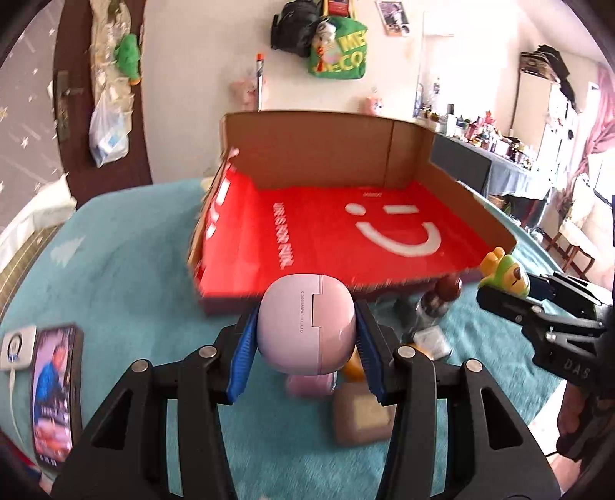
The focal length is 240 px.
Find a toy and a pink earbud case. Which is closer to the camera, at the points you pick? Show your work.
Toy: at (505, 271), depth ≈ 12.2 cm
Pink earbud case: at (305, 325), depth ≈ 9.9 cm
Depths: 9.9 < 12.2
Closer: pink earbud case
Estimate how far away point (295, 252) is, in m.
0.27
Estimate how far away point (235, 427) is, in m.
0.12
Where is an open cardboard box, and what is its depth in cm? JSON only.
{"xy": [388, 154], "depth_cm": 39.3}
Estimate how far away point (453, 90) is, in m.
1.26
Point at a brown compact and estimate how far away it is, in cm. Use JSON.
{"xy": [363, 417], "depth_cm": 12.2}
